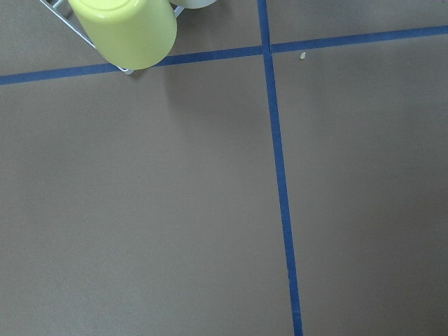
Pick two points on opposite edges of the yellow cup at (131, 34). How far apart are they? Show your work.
Physical size: about 7.3 cm
Edges: (87, 34), (176, 34)
Apparent size = 176 - 87 = 89 px
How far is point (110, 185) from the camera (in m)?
0.369
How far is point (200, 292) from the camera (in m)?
0.375
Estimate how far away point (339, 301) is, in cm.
37.6
